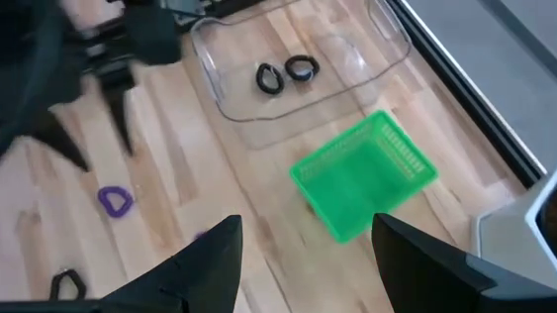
Splitting the picture with one vertical line so the black keychain at pixel [301, 77] and the purple spring keychain at pixel [112, 189] land on different sides, which side gets the black keychain at pixel [301, 77]: right or left?
Right

If this image were projected onto a thin translucent screen, which side of the black keychain at pixel [301, 77] would the purple spring keychain at pixel [112, 189] seem to be on, right or left, to someone standing beside the projector?
Left

When a scanner sweeps this picture from top to bottom, does it reach the black keychain at pixel [301, 77] earlier than the purple spring keychain at pixel [112, 189]?
Yes

